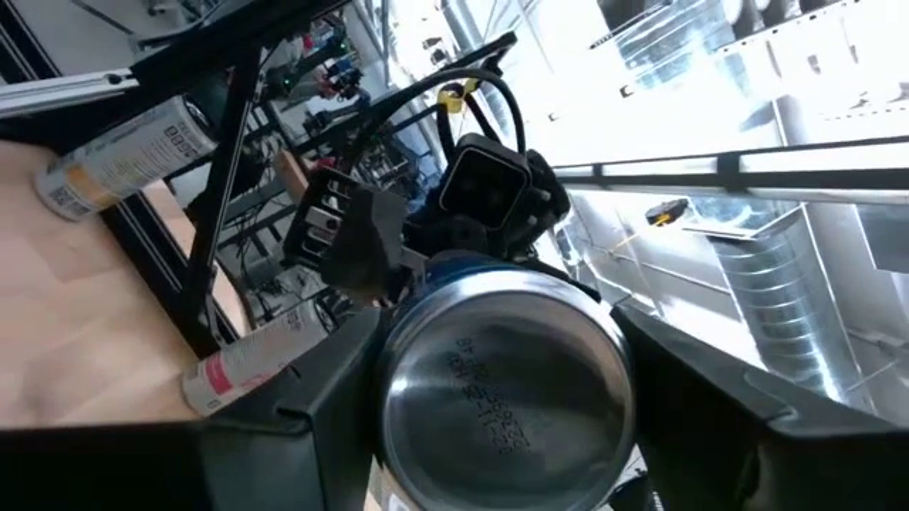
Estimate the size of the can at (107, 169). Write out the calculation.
True span ≈ 15.7 cm
Edge pixels: (44, 203), (204, 118)
Span in pixels = √((204 - 44)² + (203 - 118)²) = 181 px
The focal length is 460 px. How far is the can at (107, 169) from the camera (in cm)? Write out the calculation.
Depth = focal length · true span / span in pixels = 460 · 15.7 / 181 = 39.9 cm
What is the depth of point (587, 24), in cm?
312.5
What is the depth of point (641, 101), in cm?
308.8
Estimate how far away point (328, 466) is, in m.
0.07
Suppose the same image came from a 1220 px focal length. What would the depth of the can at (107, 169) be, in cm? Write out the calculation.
Depth = focal length · true span / span in pixels = 1220 · 15.7 / 181 = 105.8 cm
